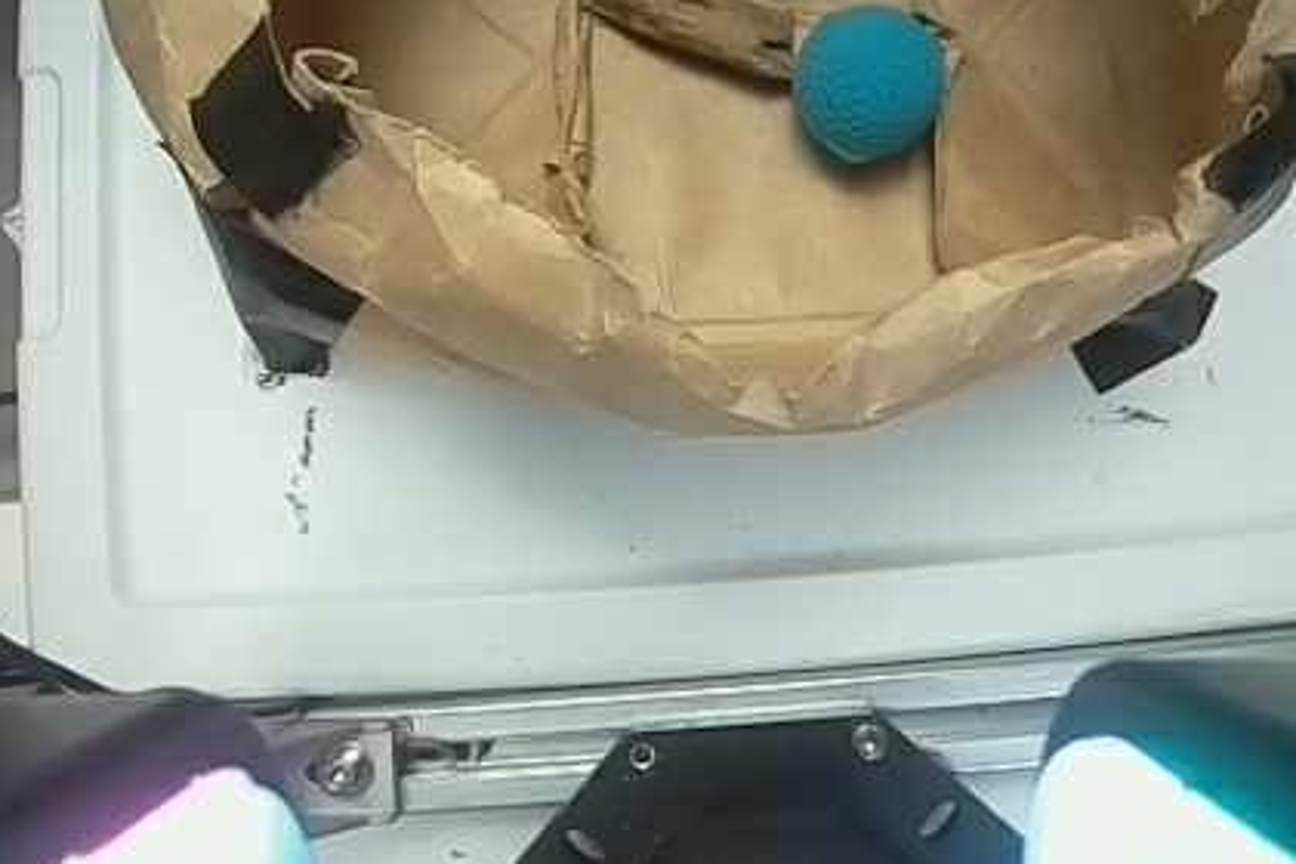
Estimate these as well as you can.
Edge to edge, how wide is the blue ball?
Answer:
Something like 3.9cm.
